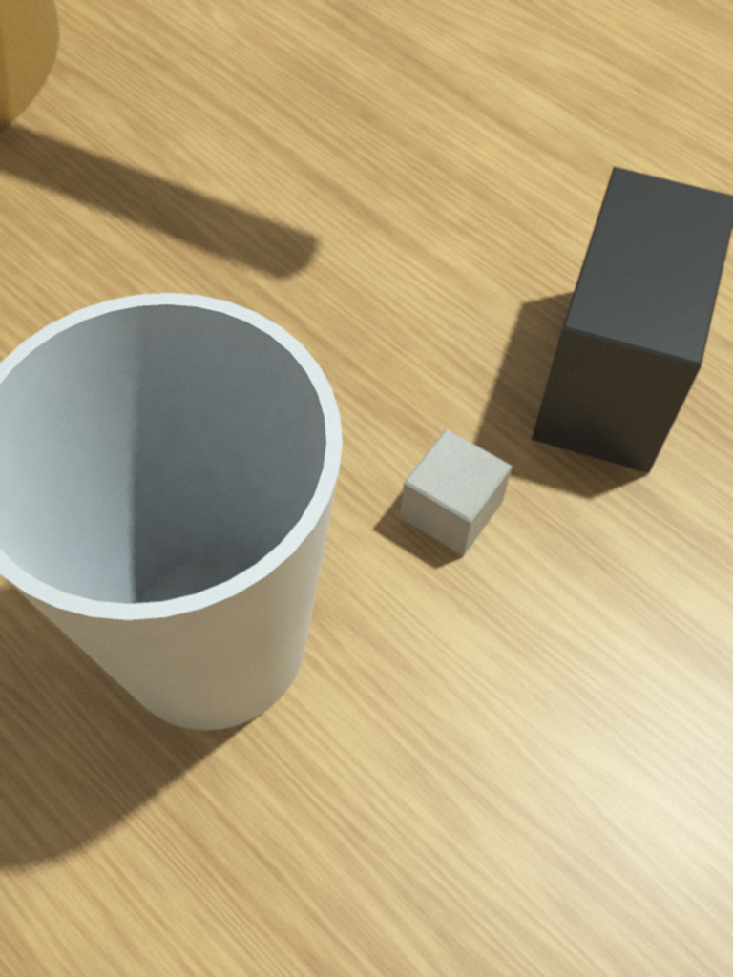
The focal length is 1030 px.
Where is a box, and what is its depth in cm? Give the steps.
Position in the image: (637, 320)
Edges: (599, 458), (679, 182)
Size in the image = √((679 − 599)² + (458 − 182)²) = 287 px
True size ≈ 8.4 cm
Distance from the camera = focal length × true size ÷ size in the image = 1030 × 8.4 ÷ 287 = 30.1 cm
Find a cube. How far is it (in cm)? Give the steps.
Position in the image: (454, 491)
Edges: (428, 533), (479, 448)
Size in the image = √((479 − 428)² + (533 − 448)²) = 99 px
True size ≈ 3.0 cm
Distance from the camera = focal length × true size ÷ size in the image = 1030 × 3.0 ÷ 99 = 31.2 cm
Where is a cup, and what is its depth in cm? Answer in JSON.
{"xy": [171, 497], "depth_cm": 27.3}
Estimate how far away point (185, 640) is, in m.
0.20
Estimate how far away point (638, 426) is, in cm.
30.1
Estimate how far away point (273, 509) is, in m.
0.27
